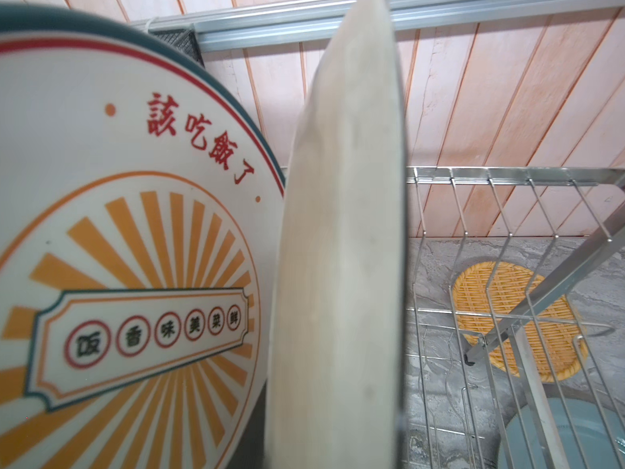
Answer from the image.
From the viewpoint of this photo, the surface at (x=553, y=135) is 41.1cm away.
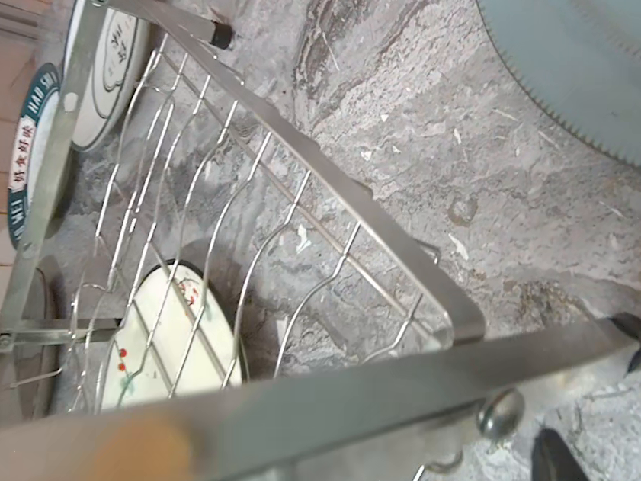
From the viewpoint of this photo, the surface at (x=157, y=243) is 42.4cm away.
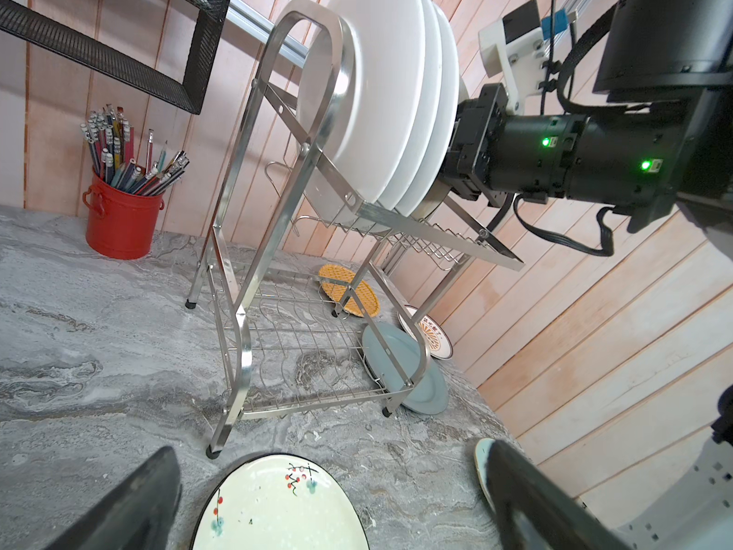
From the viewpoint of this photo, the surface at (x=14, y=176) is 41.5cm away.
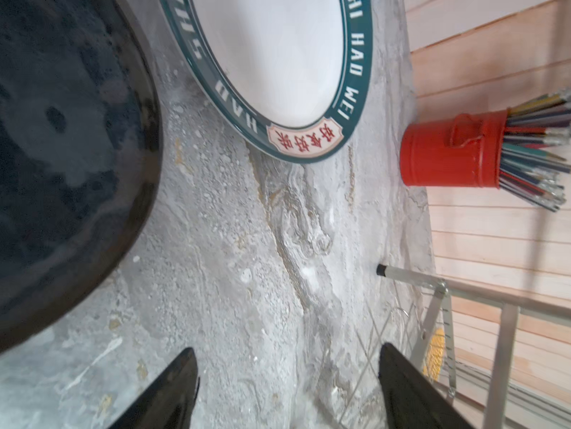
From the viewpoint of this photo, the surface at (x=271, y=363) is 21.3cm away.
